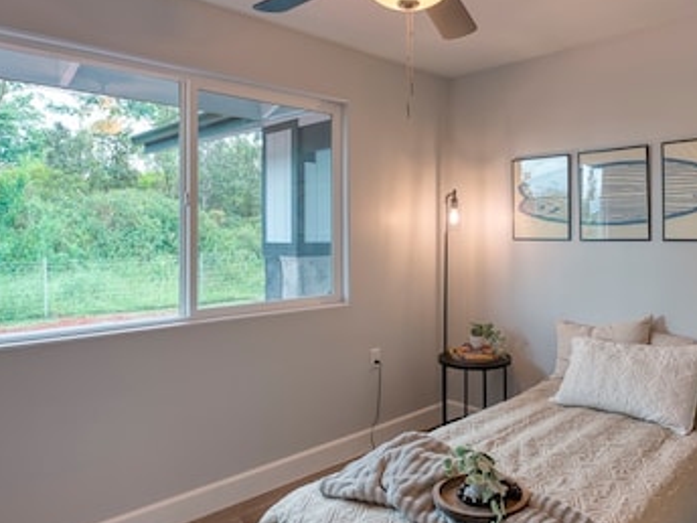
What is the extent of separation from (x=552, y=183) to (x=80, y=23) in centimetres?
258

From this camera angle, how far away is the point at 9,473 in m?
2.51

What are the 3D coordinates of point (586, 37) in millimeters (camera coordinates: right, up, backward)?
(1369, 1288, -2974)

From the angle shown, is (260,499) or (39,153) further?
(260,499)

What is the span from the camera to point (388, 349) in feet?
12.3

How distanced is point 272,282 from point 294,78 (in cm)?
117

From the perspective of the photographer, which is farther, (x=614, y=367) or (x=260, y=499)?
(x=260, y=499)

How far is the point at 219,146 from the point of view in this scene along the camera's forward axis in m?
3.07

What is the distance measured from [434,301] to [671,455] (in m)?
2.03

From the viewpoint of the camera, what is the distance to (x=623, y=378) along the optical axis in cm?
252

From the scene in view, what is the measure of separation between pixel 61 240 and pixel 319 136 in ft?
4.83

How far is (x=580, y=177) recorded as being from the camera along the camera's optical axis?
125 inches

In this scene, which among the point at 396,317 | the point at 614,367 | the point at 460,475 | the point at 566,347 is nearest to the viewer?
the point at 460,475

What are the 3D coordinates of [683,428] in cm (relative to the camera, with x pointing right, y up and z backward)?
(145, -72, -228)

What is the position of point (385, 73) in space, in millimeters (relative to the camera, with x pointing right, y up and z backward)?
(259, 1231, -3596)

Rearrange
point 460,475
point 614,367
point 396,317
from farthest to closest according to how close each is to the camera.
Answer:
point 396,317
point 614,367
point 460,475

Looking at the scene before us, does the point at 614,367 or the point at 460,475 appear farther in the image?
the point at 614,367

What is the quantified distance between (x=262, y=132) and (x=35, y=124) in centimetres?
106

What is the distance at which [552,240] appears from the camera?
3346mm

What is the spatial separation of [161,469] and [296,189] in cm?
159

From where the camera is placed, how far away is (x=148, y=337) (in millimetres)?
2824

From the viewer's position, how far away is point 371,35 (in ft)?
10.3

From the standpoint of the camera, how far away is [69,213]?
2688mm
